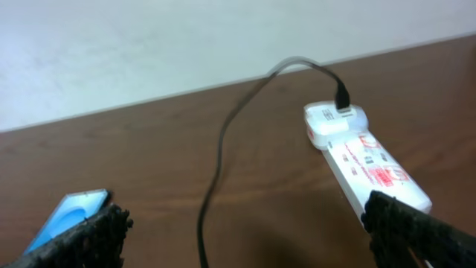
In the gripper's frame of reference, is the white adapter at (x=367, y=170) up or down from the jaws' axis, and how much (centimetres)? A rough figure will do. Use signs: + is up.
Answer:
-7
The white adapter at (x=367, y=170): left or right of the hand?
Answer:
right
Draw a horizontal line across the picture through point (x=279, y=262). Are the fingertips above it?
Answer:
yes
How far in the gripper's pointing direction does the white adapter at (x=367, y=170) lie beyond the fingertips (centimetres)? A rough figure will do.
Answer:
15
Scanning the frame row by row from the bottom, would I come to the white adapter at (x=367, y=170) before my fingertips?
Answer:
no
